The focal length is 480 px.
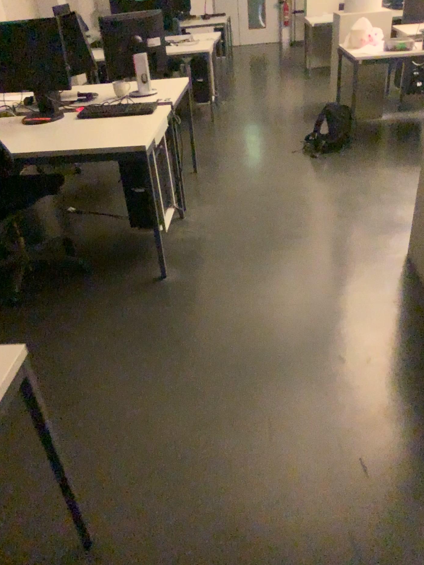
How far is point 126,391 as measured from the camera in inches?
75.3

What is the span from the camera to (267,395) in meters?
1.84

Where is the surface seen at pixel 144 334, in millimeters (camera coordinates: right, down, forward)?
(-313, 240, 2222)

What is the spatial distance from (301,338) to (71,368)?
100cm

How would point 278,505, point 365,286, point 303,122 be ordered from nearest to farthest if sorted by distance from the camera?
point 278,505, point 365,286, point 303,122

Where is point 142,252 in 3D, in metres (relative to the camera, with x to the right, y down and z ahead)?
(-0.43, -0.18, 2.93)

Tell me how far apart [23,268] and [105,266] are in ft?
1.53

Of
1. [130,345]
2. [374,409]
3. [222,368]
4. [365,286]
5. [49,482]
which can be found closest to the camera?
[49,482]

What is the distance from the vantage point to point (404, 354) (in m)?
1.96

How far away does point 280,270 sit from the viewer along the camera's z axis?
8.51ft

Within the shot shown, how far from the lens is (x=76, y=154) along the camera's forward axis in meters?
2.31

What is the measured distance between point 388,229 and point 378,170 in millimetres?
998

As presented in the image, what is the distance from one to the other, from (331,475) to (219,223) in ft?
6.37

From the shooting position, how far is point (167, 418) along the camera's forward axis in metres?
1.78

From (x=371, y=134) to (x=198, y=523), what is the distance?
4005 mm

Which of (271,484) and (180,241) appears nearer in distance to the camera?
(271,484)

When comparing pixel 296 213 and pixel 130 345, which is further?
pixel 296 213

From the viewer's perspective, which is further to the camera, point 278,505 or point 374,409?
point 374,409

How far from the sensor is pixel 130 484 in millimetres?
1553

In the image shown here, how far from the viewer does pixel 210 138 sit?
187 inches

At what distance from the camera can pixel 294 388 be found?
1.86 m

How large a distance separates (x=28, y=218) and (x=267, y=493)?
2.61m

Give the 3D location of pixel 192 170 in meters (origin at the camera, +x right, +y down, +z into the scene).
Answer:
(-0.16, -0.94, 3.99)
